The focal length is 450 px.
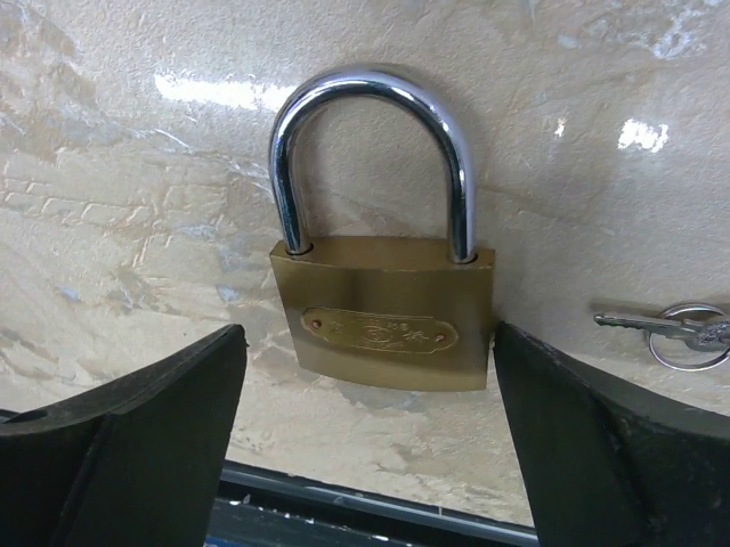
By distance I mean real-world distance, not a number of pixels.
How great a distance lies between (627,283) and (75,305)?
0.695 feet

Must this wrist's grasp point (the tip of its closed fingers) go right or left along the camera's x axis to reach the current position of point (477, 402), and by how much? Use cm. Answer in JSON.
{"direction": "right", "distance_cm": 4.2}

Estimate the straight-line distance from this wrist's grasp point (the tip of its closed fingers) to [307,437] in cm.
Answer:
9.2

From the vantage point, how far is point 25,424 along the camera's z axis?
0.225 feet

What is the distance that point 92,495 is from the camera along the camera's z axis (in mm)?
69

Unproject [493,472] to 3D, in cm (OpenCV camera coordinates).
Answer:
(5.3, 8.6, 20.0)

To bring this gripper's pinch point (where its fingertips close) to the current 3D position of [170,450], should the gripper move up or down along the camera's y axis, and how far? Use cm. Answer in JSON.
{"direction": "down", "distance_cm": 1.8}

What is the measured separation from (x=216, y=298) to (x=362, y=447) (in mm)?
98

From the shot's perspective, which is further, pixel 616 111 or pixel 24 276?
pixel 24 276

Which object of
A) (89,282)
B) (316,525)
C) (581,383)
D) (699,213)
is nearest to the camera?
(581,383)

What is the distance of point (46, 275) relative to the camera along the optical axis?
183 mm

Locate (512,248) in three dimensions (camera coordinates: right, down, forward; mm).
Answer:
(40, -9, 131)

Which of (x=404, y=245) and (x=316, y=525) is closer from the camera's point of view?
(x=404, y=245)

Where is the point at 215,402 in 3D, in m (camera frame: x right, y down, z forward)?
(-0.043, 0.033, 0.120)

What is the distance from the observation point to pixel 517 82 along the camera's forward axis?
0.104m

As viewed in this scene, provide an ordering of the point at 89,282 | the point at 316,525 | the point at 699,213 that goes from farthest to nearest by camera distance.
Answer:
the point at 316,525, the point at 89,282, the point at 699,213

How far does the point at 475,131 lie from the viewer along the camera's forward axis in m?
0.113

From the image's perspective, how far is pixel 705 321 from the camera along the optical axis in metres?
0.131

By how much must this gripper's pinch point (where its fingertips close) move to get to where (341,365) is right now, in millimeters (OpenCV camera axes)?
(-10, 11, 6)

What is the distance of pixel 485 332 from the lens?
0.135m

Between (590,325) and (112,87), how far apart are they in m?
0.160

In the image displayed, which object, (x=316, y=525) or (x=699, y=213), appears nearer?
(x=699, y=213)

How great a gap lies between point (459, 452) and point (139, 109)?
17.7 centimetres

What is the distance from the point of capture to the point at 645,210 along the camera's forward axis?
0.116m

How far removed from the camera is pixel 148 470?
0.281 ft

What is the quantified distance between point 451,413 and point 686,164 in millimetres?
119

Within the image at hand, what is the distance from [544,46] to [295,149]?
68 mm
